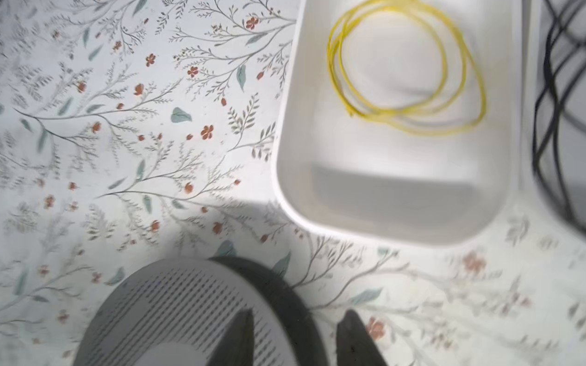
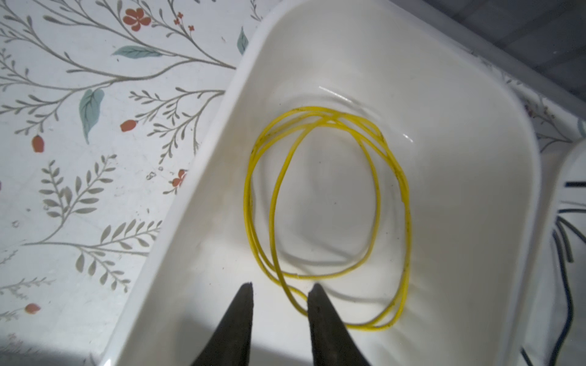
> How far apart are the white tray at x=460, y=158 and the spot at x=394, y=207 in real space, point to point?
5.2 centimeters
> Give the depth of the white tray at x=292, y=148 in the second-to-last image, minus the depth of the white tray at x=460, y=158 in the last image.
11.7 centimeters
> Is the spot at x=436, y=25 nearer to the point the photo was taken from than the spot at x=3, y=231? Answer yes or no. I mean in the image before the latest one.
yes
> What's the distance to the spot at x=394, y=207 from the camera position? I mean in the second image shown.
16.1 centimeters
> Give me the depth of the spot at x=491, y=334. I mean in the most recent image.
10.2 centimeters
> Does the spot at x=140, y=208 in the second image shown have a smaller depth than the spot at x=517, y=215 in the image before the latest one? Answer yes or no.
yes
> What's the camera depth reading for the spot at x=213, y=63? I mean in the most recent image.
14.6 centimeters
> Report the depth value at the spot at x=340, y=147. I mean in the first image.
29.0 centimeters
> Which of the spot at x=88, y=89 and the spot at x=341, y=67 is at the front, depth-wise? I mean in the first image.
the spot at x=341, y=67
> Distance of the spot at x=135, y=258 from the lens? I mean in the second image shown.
13.1 centimeters
